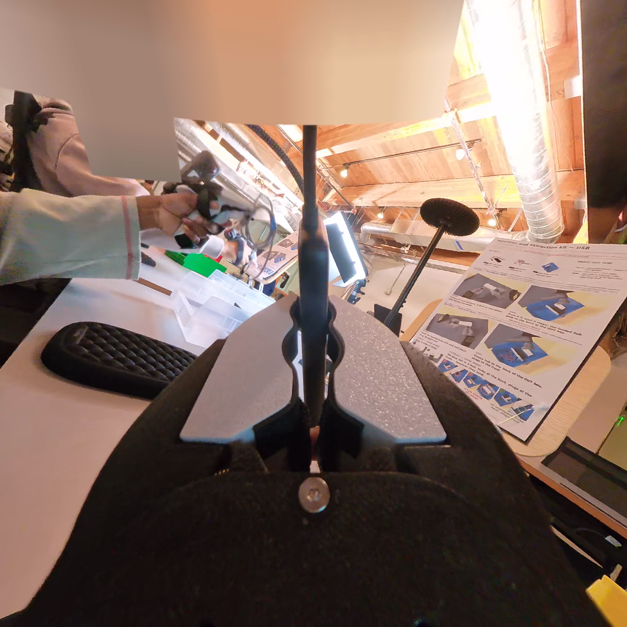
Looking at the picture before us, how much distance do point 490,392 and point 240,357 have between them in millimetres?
541

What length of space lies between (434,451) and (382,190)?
5.216m

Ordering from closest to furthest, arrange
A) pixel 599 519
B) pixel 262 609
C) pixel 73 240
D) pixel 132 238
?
1. pixel 262 609
2. pixel 73 240
3. pixel 132 238
4. pixel 599 519

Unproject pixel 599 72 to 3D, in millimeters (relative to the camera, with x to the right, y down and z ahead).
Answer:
(1309, -1101, 1203)

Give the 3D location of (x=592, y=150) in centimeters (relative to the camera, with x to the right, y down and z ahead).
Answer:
(154.0, -90.3, 145.4)

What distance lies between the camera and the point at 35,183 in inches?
27.92

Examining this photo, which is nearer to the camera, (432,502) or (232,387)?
(432,502)

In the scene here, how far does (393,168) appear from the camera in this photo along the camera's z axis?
4.178 m

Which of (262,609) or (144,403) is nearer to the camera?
(262,609)

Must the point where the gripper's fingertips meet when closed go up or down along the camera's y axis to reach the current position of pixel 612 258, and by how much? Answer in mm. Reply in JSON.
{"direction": "up", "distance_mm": 96}

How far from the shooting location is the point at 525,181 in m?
2.140

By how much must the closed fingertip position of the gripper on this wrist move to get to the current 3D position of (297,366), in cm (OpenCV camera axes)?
(-4.4, 15.0, 56.2)

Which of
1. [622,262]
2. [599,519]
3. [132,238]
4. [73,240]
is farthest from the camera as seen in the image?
[599,519]

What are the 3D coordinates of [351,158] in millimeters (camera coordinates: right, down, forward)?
(656, -2653, 4494)

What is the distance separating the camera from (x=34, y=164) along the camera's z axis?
2.213ft

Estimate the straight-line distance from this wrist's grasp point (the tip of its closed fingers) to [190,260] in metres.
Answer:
1.315

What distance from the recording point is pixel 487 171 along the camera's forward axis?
3287 mm

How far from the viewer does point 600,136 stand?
145.4 cm

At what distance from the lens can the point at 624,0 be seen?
44.55 inches

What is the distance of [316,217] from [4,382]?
0.946 feet

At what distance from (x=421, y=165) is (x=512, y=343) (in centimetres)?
409.9

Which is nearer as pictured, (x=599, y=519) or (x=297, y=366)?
(x=297, y=366)

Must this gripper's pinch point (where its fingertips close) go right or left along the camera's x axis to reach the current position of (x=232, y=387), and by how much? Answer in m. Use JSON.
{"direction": "left", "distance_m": 0.023}

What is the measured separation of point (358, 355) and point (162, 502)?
0.204 ft

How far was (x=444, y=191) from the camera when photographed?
144.26 inches

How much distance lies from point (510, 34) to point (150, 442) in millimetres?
2291

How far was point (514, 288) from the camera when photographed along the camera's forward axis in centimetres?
58.1
